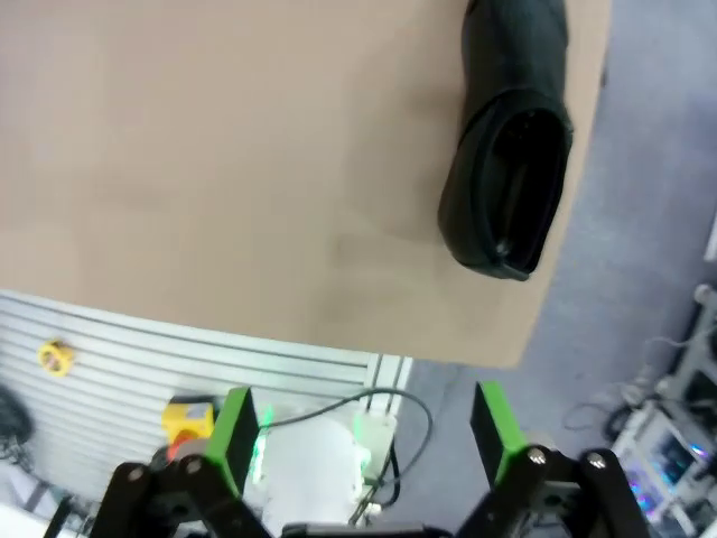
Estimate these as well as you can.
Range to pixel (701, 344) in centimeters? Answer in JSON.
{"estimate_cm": 139.0}
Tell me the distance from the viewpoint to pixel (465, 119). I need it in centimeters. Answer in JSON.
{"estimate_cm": 25.7}
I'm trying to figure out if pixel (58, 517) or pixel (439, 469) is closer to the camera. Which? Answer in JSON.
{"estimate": "pixel (58, 517)"}
